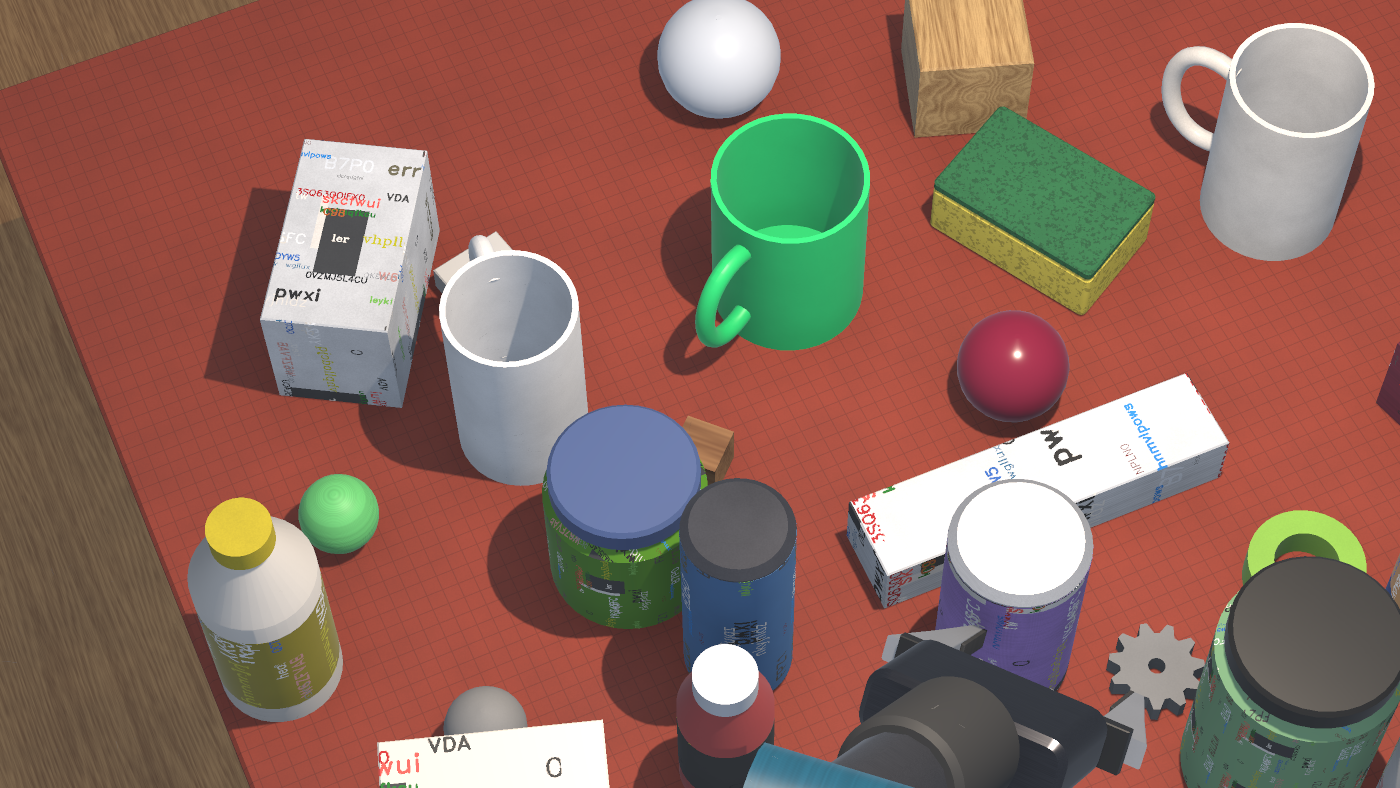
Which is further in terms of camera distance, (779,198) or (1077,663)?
(779,198)

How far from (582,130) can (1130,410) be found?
1.137 feet

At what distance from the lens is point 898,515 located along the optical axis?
1.41m

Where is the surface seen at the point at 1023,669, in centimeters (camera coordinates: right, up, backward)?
(15.1, -12.9, -134.3)

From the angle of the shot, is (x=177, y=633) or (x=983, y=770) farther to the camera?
(x=177, y=633)

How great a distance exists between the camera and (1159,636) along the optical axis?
1397 mm

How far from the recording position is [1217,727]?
1291 mm

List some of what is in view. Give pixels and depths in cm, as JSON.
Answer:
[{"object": "box", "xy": [351, 273], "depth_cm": 143.8}, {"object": "block", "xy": [965, 63], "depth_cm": 151.8}]

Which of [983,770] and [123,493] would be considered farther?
[123,493]

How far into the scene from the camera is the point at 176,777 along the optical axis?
2128mm

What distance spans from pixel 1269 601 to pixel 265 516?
446 millimetres

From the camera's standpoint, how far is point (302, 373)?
1.47m

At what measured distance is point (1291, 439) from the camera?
146.7 centimetres

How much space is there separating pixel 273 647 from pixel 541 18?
45.0 cm

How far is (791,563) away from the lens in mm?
1301

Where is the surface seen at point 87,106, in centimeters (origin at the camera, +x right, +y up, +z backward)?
(-33.8, 15.8, -158.6)

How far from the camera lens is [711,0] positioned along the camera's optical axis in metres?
1.54

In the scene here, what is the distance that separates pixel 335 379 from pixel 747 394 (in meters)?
0.21
